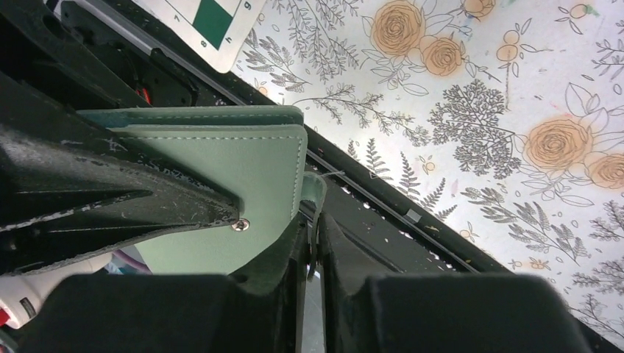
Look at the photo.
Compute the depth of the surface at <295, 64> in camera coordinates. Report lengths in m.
The surface at <295, 64> sits about 0.290 meters away.
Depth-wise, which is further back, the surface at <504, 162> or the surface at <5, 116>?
The surface at <504, 162>, by depth.
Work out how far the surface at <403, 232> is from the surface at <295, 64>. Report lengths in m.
I get 0.193 meters.
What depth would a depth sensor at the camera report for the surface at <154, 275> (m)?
I'd say 0.033 meters.
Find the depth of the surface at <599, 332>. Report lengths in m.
About 0.280 meters.
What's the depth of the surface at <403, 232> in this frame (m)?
It's roughly 0.318 meters from the lens.
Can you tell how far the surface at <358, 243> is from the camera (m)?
Close to 0.347 meters.
